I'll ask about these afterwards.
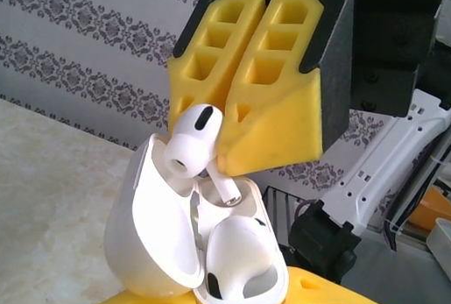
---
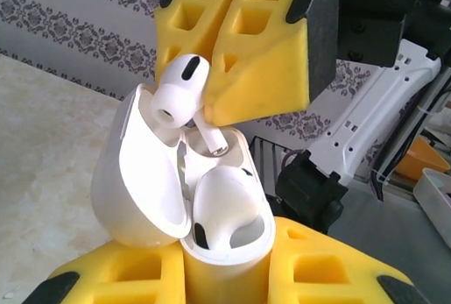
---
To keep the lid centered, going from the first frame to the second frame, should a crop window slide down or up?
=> up
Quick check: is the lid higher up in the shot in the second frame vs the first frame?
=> yes
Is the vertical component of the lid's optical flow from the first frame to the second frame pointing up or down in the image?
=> up
